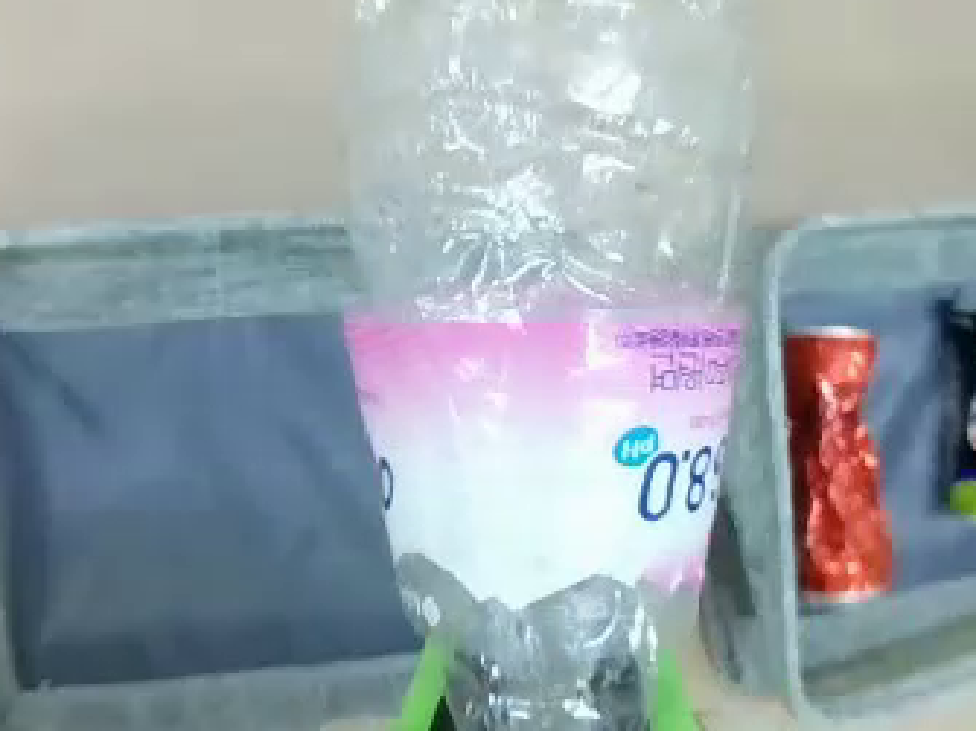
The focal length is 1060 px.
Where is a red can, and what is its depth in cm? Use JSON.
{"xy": [843, 537], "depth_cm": 45.0}
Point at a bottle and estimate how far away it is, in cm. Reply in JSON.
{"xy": [552, 36], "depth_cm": 10.8}
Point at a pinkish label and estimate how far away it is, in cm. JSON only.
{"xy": [552, 449], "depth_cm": 11.0}
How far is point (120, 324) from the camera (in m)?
0.429
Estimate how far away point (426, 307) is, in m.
0.111
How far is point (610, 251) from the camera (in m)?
0.109
